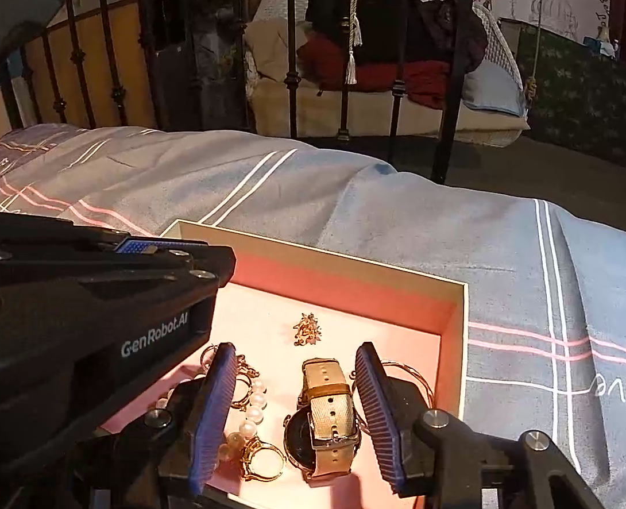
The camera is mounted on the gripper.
### How far does the spot at pixel (314,45) lie from the point of view of this shot in centimetres? Round it.
Roughly 118 cm

### How far does the spot at pixel (329,397) lie from the point of view of this shot in centimetres? Round it.
Roughly 13 cm

### How far does the spot at pixel (370,238) lie from the point of view of this shot in centimetres? Round it.
Roughly 29 cm

### How far does the spot at pixel (489,78) lie from the point of view of this shot in centimetres? Round it.
Roughly 113 cm

### How far does the spot at pixel (225,196) lie from the point of view of this shot in centimetres? Round it.
Roughly 33 cm

